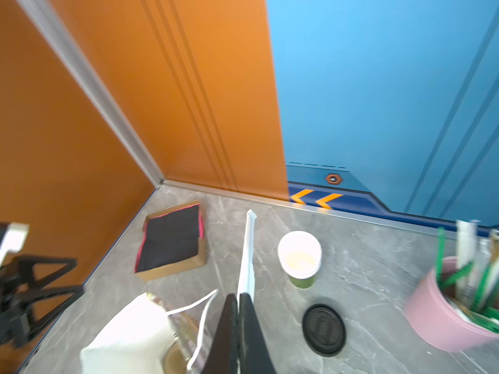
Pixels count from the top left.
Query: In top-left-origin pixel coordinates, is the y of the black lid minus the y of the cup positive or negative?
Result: Positive.
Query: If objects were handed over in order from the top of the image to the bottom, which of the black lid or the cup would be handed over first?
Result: The cup.
